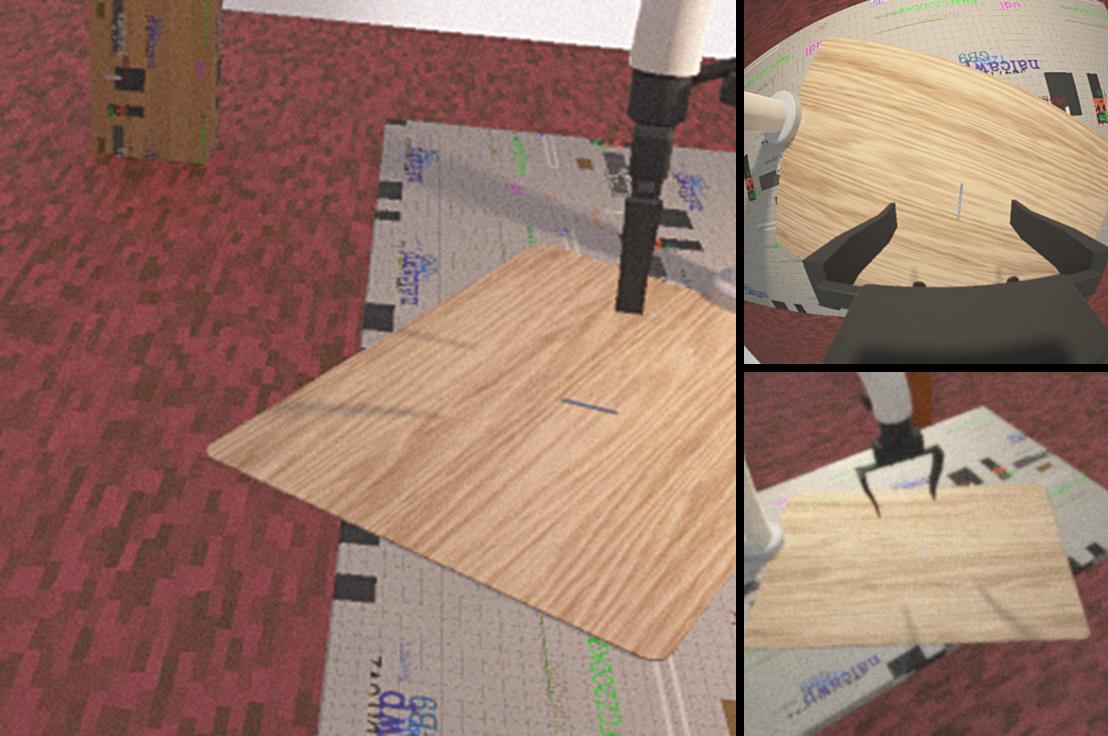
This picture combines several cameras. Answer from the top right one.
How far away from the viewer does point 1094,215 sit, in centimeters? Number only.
26.8
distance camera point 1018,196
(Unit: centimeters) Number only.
27.3
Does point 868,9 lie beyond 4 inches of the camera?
Yes
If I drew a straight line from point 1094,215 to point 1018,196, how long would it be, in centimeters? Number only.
16.9
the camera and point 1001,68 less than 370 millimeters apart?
Yes
